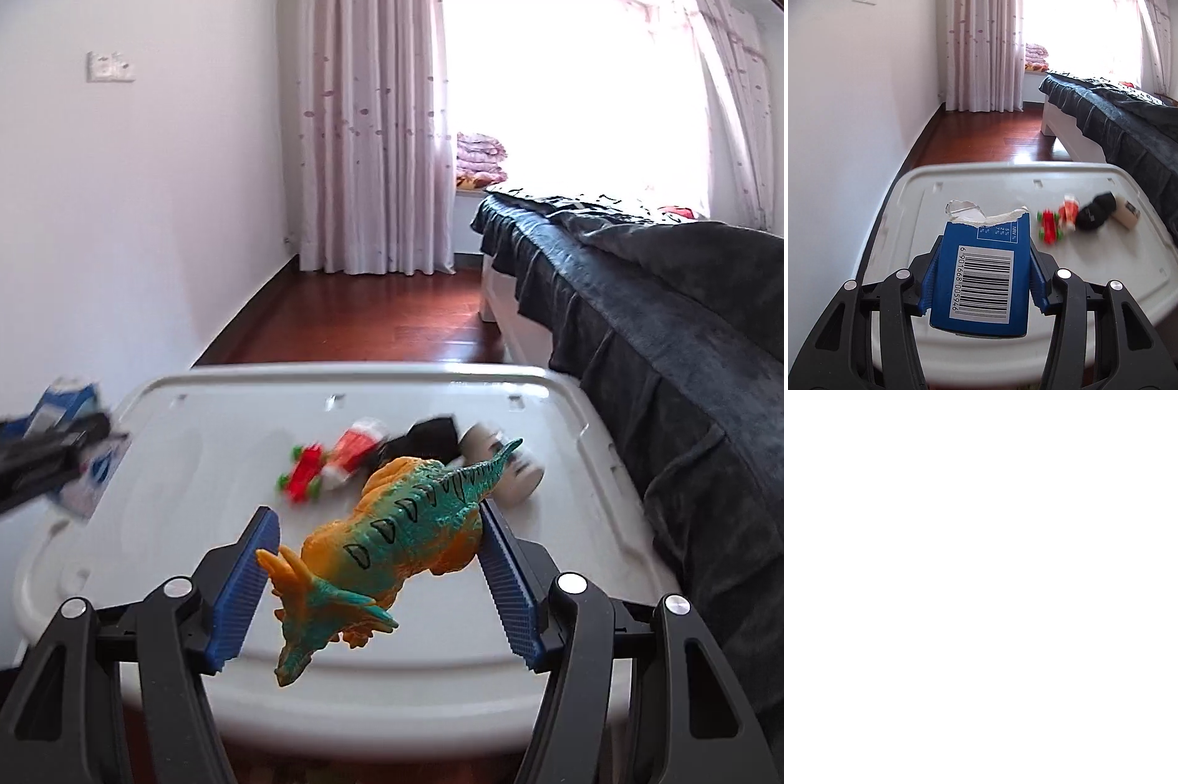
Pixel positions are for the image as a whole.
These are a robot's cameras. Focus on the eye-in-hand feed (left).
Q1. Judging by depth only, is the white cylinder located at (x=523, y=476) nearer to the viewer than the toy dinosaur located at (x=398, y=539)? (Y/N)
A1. N

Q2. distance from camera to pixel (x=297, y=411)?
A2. around 45.4 centimetres

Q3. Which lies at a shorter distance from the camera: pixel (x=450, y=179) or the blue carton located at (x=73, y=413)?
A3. the blue carton located at (x=73, y=413)

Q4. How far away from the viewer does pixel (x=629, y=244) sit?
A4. around 46.3 centimetres

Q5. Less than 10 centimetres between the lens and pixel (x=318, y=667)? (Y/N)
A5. N

